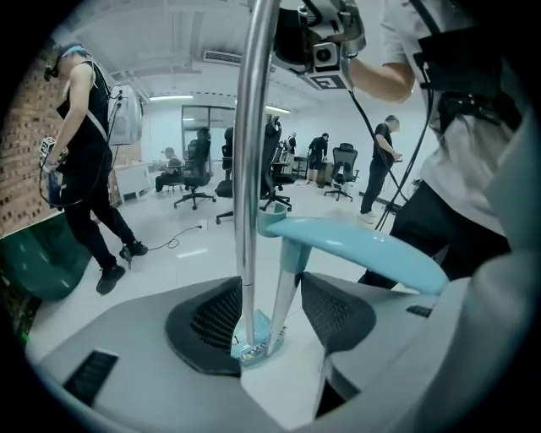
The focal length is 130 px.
Input: From this vantage point, how far off is point x=179, y=177? Round it. Say it as you would aloud.
Output: One hundred fifty-two centimetres
Input: Quick one: how much further out is point x=360, y=185 than point x=347, y=267? Round it. Say it as you would aloud.
Output: Two hundred twenty-three centimetres
Input: Find the distance between point x=190, y=149 and the camera. Round it. Say it as you would aloud.
Output: Two hundred fifty-six centimetres
Input: How much distance separates the camera from point x=311, y=190? Round it. Say it as you would aloud.
Output: Three hundred eleven centimetres
Input: Quick one: point x=196, y=240 nearer the lens than point x=172, y=145? Answer yes or no.
Output: Yes
Input: Kindly provide the distance between point x=179, y=177 and point x=196, y=240. Round it. Say it as you would aloud.
Output: One hundred six centimetres
